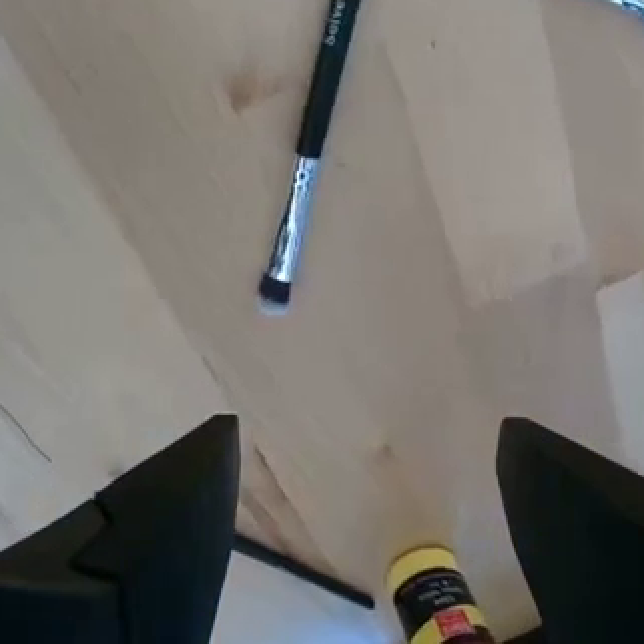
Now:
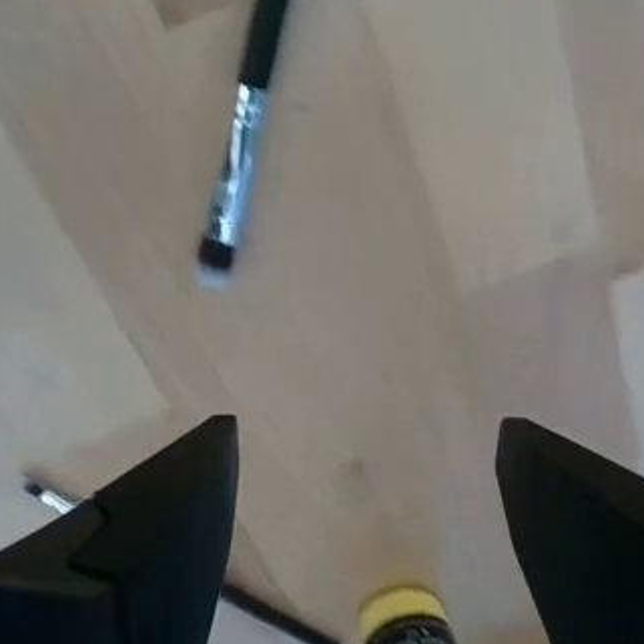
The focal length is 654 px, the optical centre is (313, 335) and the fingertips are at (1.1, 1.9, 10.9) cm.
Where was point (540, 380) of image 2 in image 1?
[539, 373]
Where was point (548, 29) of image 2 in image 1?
[547, 94]
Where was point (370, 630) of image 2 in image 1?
[397, 584]
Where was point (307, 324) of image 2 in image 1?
[349, 339]
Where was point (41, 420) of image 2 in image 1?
[124, 429]
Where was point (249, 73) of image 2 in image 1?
[305, 144]
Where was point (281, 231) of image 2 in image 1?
[329, 267]
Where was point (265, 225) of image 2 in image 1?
[316, 263]
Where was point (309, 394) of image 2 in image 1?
[349, 394]
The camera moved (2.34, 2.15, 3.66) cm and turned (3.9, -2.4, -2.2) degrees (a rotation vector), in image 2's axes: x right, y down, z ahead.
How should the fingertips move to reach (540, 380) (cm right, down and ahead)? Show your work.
Match in image 1: (539, 373)
Lens distortion: small
With the camera's turn undone = (539, 373) rotated by (-3.9, 2.4, 2.2) degrees = (569, 428)
Parallax in y = 428 − 380 = 48 px
Pixels from centre = 428 − 335 = 93 px
Depth = (focal length × move down − pixels from centre × move ahead) / parallax = (654 × 2.15 − 93 × 3.66) / 48 = (1406.1 − 340.38) / 48 = 1065.72 / 48 = 22.2 cm
Right of the camera = (x − centre x) × depth / focal length = (540 − 313) × 22.2 / 654 = 7.7 cm
Down from the camera = (y − centre y) × depth / focal length = (380 − 335) × 22.2 / 654 = 1.5 cm
Offset = (right, down, depth) − fingertips = (7.7, 1.5, 22.2) − (1.1, 1.9, 10.9) = (6.6, -0.4, 11.3) cm
Between the fingers? no
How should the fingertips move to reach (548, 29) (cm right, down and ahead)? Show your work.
Match in image 1: (547, 94)
Lens distortion: small
With the camera's turn undone = (547, 94) rotated by (-3.9, 2.4, 2.2) degrees = (581, 149)
Parallax in y = 149 − 29 = 120 px
Pixels from centre = 149 − 335 = -186 px
Depth = (focal length × move down − pixels from centre × move ahead) / parallax = (654 × 2.15 − (-186) × 3.66) / 120 = (1406.1 − (-680.76)) / 120 = 2086.86 / 120 = 17.4 cm
Right of the camera = (x − centre x) × depth / focal length = (548 − 313) × 17.4 / 654 = 6.3 cm
Down from the camera = (y − centre y) × depth / focal length = (29 − 335) × 17.4 / 654 = -8.1 cm
Offset = (right, down, depth) − fingertips = (6.3, -8.1, 17.4) − (1.1, 1.9, 10.9) = (5.2, -10.0, 6.5) cm
Between the fingers? no
